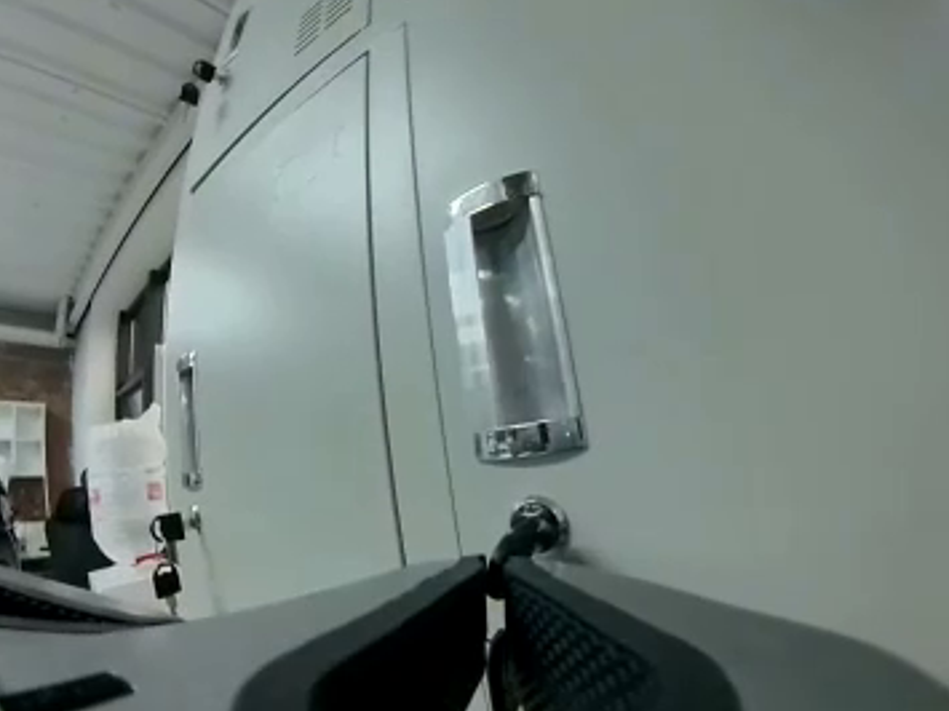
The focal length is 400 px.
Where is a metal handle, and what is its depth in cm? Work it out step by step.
Position in the image: (511, 327)
Edges: (458, 330), (564, 310)
Size in the image = sqrt((564 - 458)^2 + (330 - 310)^2) = 108 px
True size ≈ 4.2 cm
Depth = focal length * true size / size in the image = 400 * 4.2 / 108 = 15.6 cm
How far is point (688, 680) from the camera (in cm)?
4.9
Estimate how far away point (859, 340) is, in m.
0.092
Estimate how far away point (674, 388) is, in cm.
11.7
